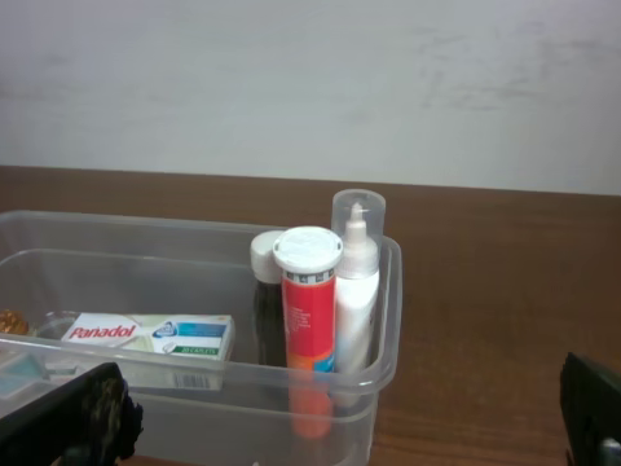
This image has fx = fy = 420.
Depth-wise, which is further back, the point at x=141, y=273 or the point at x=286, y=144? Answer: The point at x=286, y=144
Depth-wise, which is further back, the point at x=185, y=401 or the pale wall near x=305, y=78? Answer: The pale wall near x=305, y=78
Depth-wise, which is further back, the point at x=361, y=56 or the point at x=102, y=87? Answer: The point at x=102, y=87
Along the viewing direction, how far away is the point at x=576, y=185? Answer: ~57.0 cm
